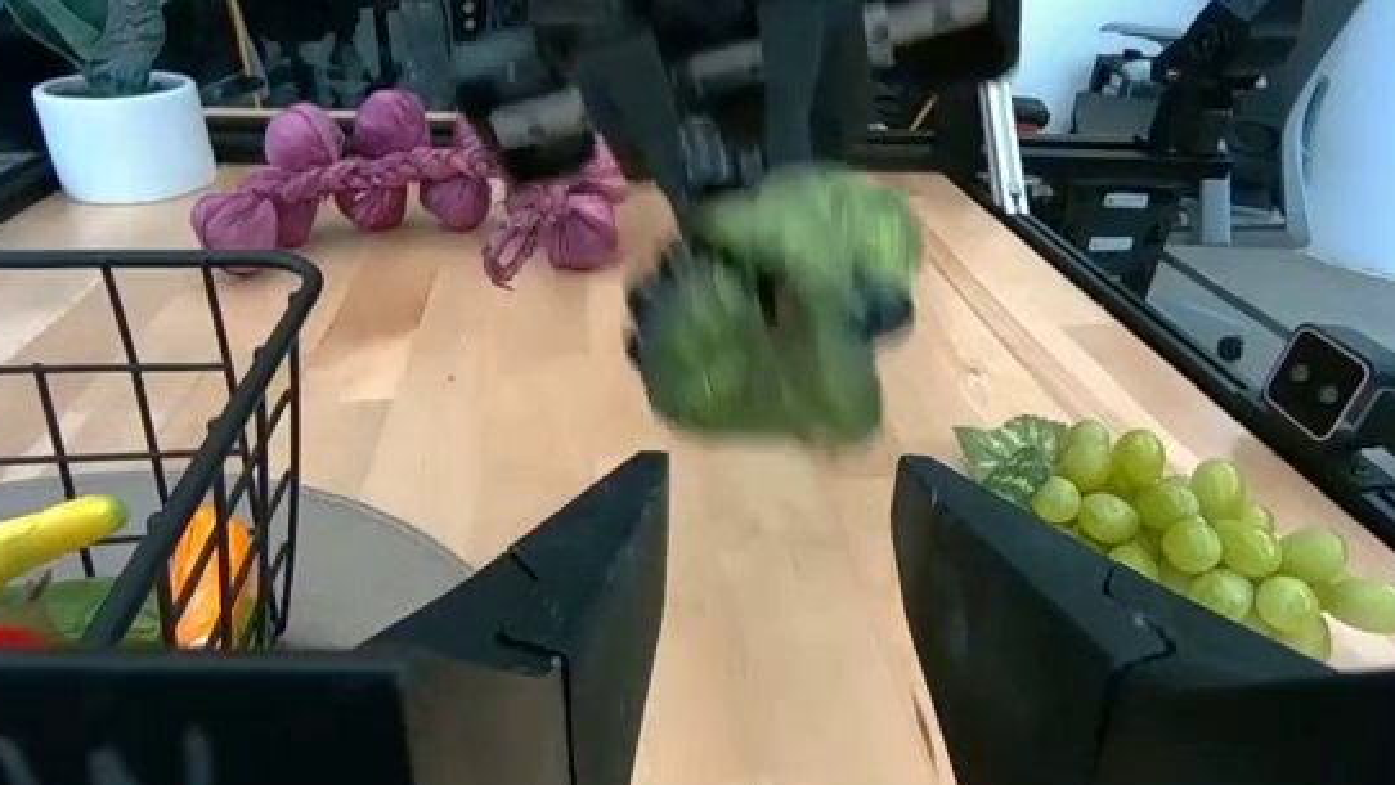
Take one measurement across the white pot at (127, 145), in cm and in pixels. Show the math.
True span ≈ 7.9 cm
Edges: (123, 100), (127, 202)
Apparent span = √((127 − 123)² + (202 − 100)²) = 102 px
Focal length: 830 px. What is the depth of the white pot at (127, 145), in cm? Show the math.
Distance = focal length × true span ÷ apparent span = 830 × 7.9 ÷ 102 = 64.3 cm
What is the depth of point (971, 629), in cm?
8.0
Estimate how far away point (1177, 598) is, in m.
0.067
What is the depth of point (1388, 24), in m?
3.079
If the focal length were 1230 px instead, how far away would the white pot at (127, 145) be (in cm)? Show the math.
Distance = focal length × true span ÷ apparent span = 1230 × 7.9 ÷ 102 = 95.3 cm
